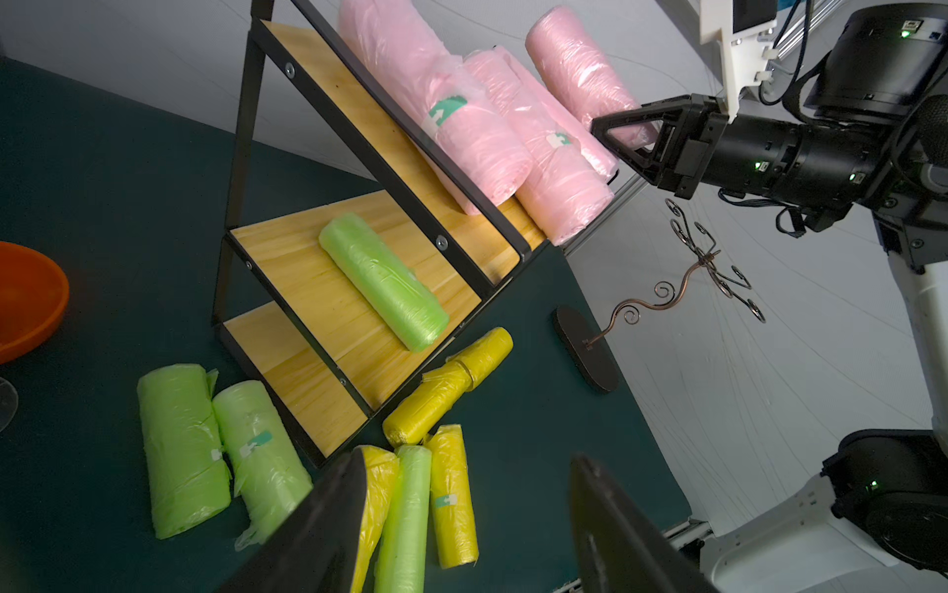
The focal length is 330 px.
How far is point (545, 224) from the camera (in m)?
0.218
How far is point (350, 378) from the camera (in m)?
0.279
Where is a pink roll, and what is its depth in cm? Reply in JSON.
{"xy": [571, 63], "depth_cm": 29.4}
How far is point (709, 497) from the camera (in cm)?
69.5
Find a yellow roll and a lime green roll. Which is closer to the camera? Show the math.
Yellow roll: at (452, 509), depth ~ 39.0 cm
Lime green roll: at (383, 278), depth ~ 30.8 cm
Compare the depths: 30.8 < 39.0
Closer to the camera: lime green roll
